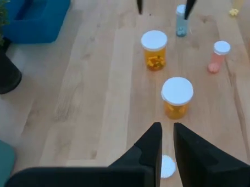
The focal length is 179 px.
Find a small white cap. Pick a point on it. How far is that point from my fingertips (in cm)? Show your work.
Where the fingertips would meet: pixel (168, 131), depth ≈ 11.0 cm
Small white cap: pixel (166, 165), depth ≈ 21.2 cm
Forward = object depth - fingertip depth = 21.2 - 11.0 = 10.2 cm
Right of the fingertips ≈ 0.7 cm
Down from the fingertips ≈ 5.9 cm
Distance = √(forward² + right² + down²) = √(10.2² + 0.7² + 5.9²) = 11.8 cm
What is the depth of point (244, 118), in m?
0.30
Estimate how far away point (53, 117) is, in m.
0.32
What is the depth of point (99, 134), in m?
0.30
